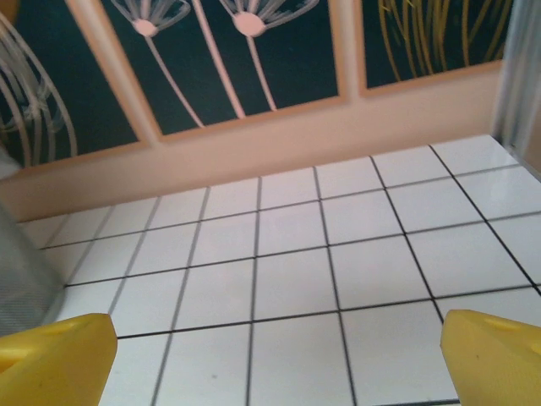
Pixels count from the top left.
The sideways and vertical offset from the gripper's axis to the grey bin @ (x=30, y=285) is 30 centimeters left and 20 centimeters down.
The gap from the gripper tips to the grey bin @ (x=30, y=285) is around 45 centimeters.
